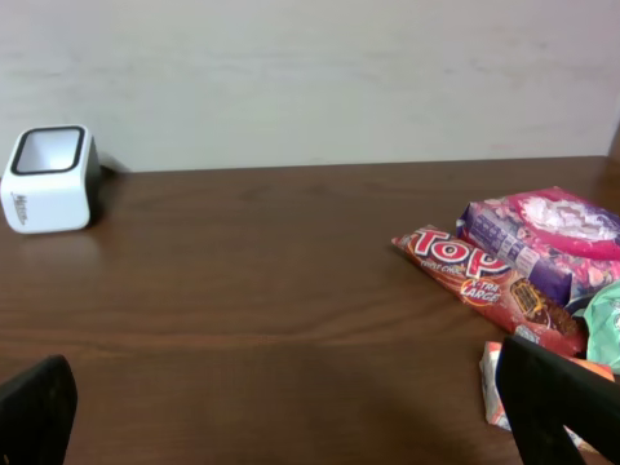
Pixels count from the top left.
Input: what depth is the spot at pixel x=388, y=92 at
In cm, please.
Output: 58.0 cm
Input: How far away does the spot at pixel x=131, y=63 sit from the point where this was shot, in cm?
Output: 51.6 cm
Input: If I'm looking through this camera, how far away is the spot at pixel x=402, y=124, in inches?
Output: 23.9 in
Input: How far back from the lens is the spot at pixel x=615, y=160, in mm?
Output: 663 mm
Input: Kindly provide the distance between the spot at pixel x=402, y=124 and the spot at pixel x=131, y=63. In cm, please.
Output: 37.6 cm
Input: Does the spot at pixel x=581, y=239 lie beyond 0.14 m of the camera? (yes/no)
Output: yes
